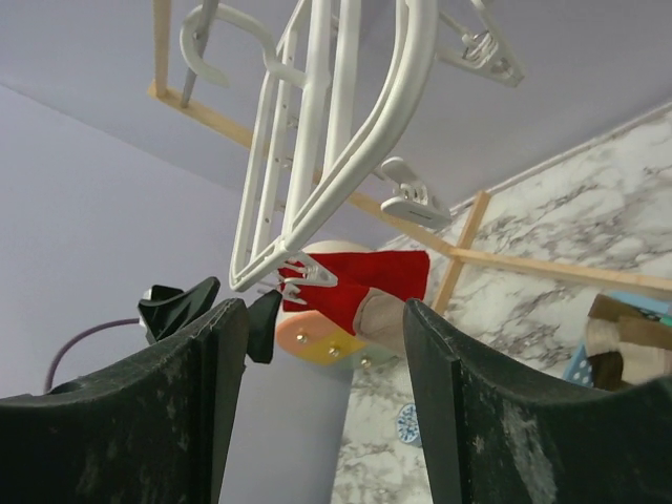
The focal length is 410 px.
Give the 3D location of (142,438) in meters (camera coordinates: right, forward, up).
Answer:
(-0.034, 0.071, -0.032)

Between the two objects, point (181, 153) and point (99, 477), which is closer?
point (99, 477)

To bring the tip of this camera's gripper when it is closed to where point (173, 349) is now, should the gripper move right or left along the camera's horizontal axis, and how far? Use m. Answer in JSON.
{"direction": "left", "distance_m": 0.032}

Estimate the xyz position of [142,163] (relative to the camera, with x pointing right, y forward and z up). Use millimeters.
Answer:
(-433, 900, 202)

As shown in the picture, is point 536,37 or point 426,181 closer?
point 536,37

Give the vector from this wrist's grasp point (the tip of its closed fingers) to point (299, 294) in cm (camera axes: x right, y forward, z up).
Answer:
(-3.8, 30.7, -2.4)

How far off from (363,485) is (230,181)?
27.81 inches

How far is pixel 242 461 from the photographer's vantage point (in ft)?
2.730

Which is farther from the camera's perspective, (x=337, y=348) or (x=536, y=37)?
(x=337, y=348)

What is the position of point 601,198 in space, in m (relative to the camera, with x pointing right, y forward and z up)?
(0.384, 0.596, 0.082)

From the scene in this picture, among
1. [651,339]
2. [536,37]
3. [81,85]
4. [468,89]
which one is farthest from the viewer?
[81,85]

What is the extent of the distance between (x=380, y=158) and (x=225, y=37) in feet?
1.654

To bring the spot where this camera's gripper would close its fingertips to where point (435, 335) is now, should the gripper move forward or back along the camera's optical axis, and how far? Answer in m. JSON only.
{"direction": "back", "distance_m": 0.046}

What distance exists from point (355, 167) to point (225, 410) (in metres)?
0.131

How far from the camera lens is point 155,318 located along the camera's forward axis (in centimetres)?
40.3

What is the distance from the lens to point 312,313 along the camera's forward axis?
72.4 centimetres

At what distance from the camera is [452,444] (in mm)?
84

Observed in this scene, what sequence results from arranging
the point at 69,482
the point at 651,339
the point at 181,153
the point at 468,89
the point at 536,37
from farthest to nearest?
the point at 181,153, the point at 468,89, the point at 536,37, the point at 651,339, the point at 69,482

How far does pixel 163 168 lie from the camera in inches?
36.21

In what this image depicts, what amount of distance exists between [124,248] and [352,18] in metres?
0.730

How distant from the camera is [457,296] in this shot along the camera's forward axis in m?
0.773

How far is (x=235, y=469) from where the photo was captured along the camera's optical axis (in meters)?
0.821

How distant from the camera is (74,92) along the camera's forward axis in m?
0.771

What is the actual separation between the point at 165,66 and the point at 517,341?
593 millimetres

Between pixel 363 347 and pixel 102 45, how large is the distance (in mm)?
685

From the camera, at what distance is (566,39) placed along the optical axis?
52.6 centimetres

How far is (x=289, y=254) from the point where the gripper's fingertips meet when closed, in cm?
15.7
